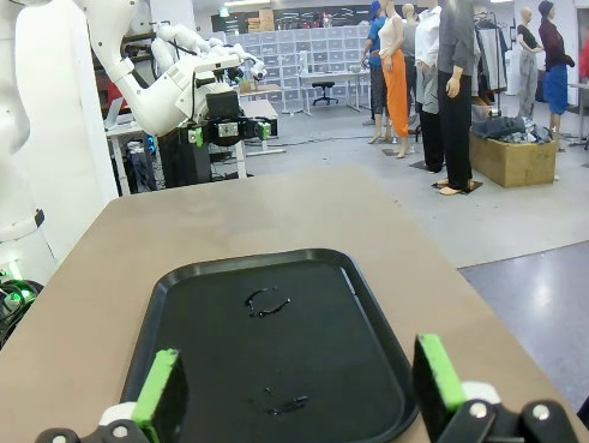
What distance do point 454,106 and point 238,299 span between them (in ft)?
9.786

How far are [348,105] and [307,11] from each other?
146.4cm

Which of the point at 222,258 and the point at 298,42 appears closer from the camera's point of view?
the point at 222,258

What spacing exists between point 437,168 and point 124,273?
3580 millimetres

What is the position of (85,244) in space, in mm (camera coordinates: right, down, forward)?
(-374, 42, 725)

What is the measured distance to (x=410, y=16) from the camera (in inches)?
162.56

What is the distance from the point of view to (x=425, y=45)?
11.439ft

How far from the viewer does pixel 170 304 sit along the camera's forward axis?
513 mm

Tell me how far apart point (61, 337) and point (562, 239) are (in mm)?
2741

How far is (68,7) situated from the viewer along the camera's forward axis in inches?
59.89

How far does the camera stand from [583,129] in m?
4.571

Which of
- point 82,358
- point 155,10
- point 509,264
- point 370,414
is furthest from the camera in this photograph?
point 155,10

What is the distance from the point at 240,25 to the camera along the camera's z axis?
18.010ft

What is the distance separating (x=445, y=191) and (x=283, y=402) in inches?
125.96

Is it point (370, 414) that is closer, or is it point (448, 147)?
point (370, 414)

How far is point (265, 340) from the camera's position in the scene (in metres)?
0.433

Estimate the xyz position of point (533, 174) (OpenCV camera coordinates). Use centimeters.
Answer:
(200.4, -38.0, 328.3)

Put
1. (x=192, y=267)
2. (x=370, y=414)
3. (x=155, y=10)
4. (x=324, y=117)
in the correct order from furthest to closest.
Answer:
1. (x=324, y=117)
2. (x=155, y=10)
3. (x=192, y=267)
4. (x=370, y=414)

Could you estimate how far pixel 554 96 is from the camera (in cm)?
410.4

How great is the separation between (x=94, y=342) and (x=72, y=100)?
1572 millimetres

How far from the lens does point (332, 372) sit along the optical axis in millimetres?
379

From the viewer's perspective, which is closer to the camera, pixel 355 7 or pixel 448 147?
pixel 448 147

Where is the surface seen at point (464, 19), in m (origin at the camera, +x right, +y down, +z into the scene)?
(1.196, -1.369, 2.643)
